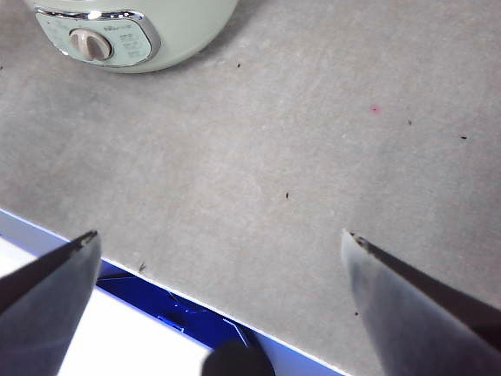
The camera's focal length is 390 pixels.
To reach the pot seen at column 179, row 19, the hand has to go left.
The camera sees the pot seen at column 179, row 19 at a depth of 38 centimetres.
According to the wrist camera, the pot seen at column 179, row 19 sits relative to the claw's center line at 7 centimetres up.
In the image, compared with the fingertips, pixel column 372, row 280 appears lower.
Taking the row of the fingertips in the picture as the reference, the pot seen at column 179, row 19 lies above it.
